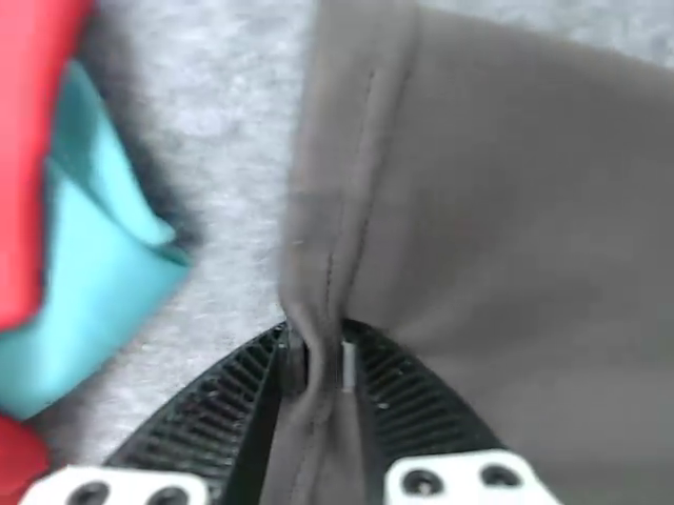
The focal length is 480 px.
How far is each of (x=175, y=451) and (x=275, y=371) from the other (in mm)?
30

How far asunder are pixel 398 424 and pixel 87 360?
6.4 centimetres

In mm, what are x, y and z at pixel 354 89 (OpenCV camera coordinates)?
(5, -28, 86)

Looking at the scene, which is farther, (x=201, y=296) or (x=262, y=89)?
(x=201, y=296)

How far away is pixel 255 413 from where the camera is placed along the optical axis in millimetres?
92

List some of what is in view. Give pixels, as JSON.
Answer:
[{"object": "teal shirt", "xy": [96, 285]}]

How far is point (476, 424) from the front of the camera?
0.283ft

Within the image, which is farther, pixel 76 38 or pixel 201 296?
pixel 201 296

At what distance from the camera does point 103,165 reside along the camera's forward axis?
0.269 ft

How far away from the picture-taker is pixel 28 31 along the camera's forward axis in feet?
0.243

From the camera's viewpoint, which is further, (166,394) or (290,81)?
(166,394)

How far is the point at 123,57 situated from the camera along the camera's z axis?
0.083 metres

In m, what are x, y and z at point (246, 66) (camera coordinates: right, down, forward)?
(-0.014, -0.032, 0.084)

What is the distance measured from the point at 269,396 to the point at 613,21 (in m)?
0.095

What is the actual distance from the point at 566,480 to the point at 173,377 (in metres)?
0.111

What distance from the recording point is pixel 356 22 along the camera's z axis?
3.17 inches

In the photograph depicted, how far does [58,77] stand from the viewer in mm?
78

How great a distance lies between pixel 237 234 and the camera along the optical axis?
3.90 inches
